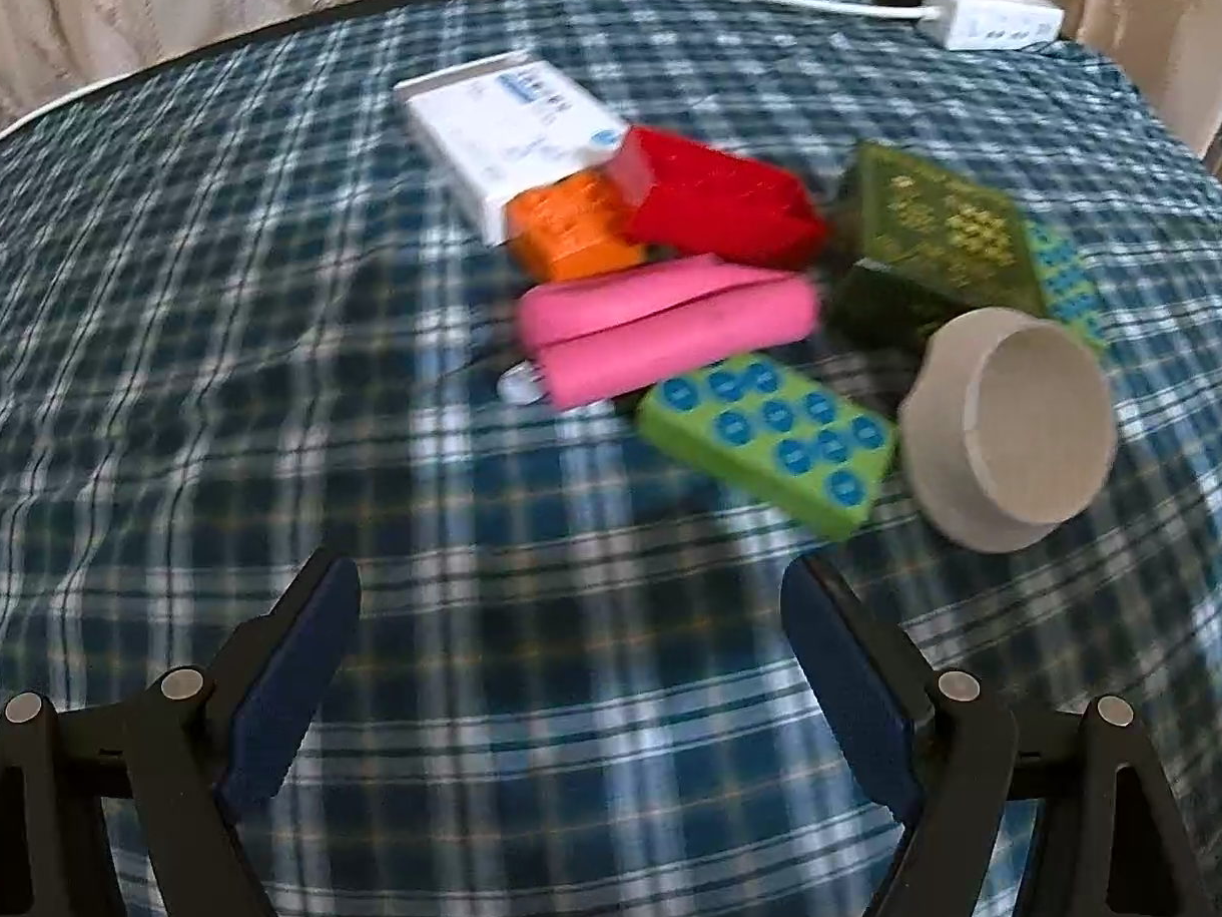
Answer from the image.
Horizontal move in the image needed to bring the bent pink foam tube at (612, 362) to the dark green box at (929, 244): right.
Measured against the checked cloth at (194, 335), the bent pink foam tube falls to the right in the image.
To reach the white power strip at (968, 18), the bent pink foam tube would have to move horizontally in the image, toward the right.
Pushing the checked cloth at (194, 335) to the white power strip moves it, in depth from the camera, farther
Against the white power strip, in depth from the camera, the bent pink foam tube is closer.
The answer for where the white power strip is vertically in the image relative to the checked cloth at (194, 335) is up.
the dark green box at (929, 244) is the destination; in depth from the camera, the white power strip goes closer
